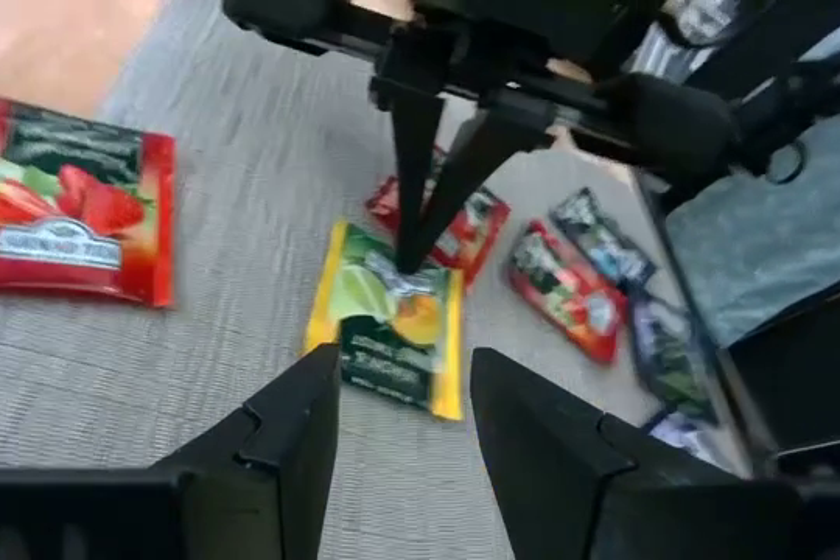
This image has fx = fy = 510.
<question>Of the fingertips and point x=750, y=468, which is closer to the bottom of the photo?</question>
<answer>Point x=750, y=468.</answer>
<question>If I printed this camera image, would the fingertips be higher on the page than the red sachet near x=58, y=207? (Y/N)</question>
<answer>N.</answer>
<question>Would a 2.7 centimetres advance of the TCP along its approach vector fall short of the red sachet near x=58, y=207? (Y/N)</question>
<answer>Y.</answer>
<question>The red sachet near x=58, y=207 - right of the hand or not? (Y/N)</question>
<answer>N.</answer>
